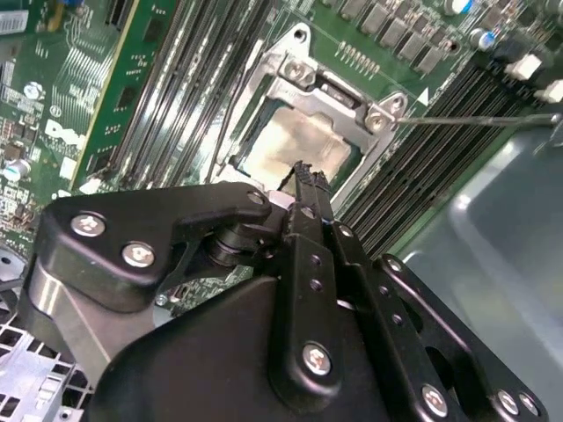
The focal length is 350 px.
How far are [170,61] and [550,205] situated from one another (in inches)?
7.01

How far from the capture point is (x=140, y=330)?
0.217ft

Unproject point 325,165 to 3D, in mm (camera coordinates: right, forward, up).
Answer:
(23, 176, 22)

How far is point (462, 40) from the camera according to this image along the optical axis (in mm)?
153

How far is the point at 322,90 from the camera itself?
0.158 metres

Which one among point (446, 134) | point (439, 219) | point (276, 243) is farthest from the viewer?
point (439, 219)

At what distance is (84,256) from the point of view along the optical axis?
6.3 centimetres

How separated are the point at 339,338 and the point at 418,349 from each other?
0.021m

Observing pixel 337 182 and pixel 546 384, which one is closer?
pixel 546 384

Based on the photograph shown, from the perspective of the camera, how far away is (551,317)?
0.130 meters

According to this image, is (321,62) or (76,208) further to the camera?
(321,62)

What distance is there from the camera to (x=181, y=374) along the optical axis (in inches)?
2.16

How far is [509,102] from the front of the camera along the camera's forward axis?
16.5 centimetres

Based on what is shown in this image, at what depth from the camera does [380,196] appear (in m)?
0.193

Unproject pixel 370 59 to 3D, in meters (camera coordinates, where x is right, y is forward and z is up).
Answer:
(0.041, 0.156, 0.067)

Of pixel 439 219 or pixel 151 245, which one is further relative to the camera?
pixel 439 219

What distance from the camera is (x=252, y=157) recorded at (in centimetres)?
17.2

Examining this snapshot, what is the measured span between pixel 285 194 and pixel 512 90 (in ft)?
0.382

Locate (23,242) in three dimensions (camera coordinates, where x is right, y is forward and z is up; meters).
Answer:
(-0.153, 0.206, -0.020)

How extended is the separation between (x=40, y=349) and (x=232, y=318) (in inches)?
9.39

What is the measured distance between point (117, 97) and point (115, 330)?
106 millimetres

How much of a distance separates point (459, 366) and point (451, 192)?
124mm

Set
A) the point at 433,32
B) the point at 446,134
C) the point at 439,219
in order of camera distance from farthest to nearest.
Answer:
the point at 439,219 > the point at 446,134 > the point at 433,32
